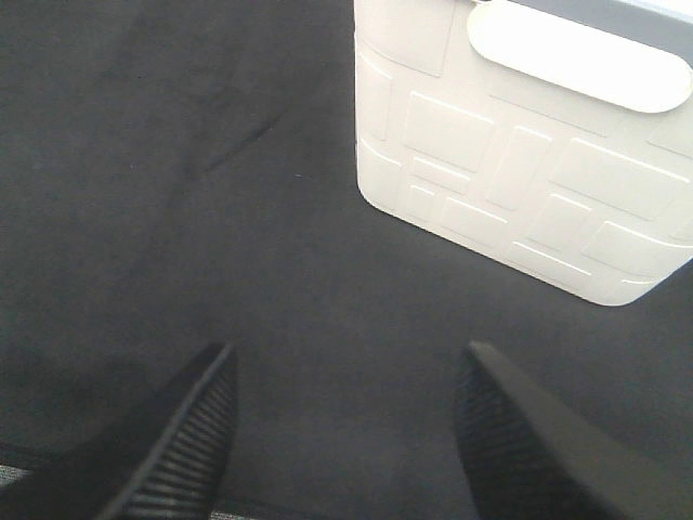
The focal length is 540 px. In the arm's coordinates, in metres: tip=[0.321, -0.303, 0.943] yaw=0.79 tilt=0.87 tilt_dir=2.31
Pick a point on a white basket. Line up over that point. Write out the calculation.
White basket: at (520, 184)
Going straight down, the gripper lands at: (313, 479)
Offset right in the picture ≈ 0.106 m
Offset up in the picture ≈ 0.139 m
Picture right, in the arm's axes = (cos(yaw), sin(yaw)) = (cos(0.79), sin(0.79)) = (0.704, 0.710)
Picture up, in the arm's axes = (-sin(yaw), cos(yaw)) = (-0.710, 0.704)
Move = offset right × picture right + offset up × picture up = 0.106 × (0.704, 0.710) + 0.139 × (-0.710, 0.704) = (-0.024, 0.173) m
Target = tip + move = (0.321, -0.303) + (-0.024, 0.173) = (0.297, -0.130) m
Distance to move = √((-0.024)² + 0.173²) = 0.175 m
Lined up before moving (within 0.02 m)? 0.175 ≥ 0.02, so no
